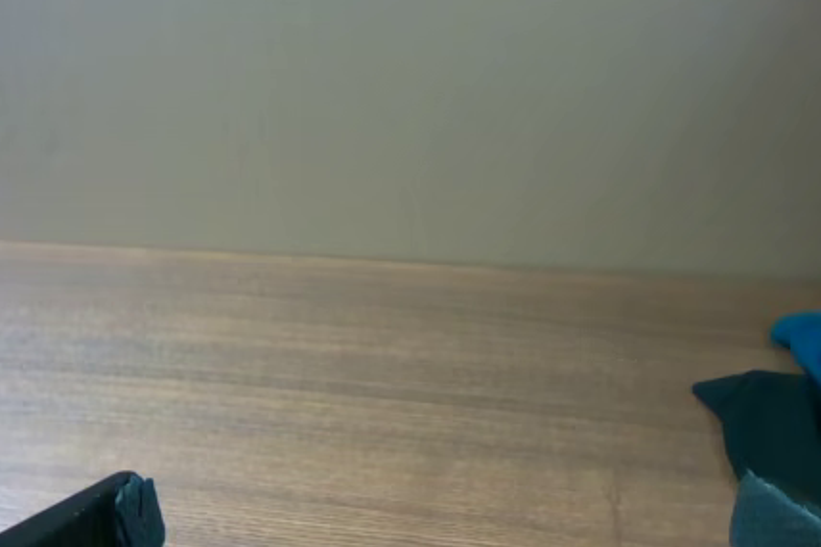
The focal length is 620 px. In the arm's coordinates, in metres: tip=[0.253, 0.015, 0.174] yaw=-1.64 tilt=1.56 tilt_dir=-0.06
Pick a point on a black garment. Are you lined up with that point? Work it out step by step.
Black garment: pixel (787, 442)
Going straight down, the gripper lands: below the picture
Offset right in the picture ≈ 0.209 m
Offset up in the picture ≈ 0.230 m
Picture right, in the arm's axes = (cos(yaw), sin(yaw)) = (cos(-1.64), sin(-1.64)) = (-0.069, -0.998)
Picture up, in the arm's axes = (-sin(yaw), cos(yaw)) = (0.998, -0.069)
Move = offset right * picture right + offset up * picture up = 0.209 * (-0.069, -0.998) + 0.230 * (0.998, -0.069) = (0.215, -0.224) m
Goal = tip + move = (0.253, 0.015) + (0.215, -0.224) = (0.468, -0.209) m
Length of the move = sqrt(0.215^2 + (-0.224)^2) = 0.310 m
Lined up (within 0.02 m)? 0.310 >= 0.02, so no
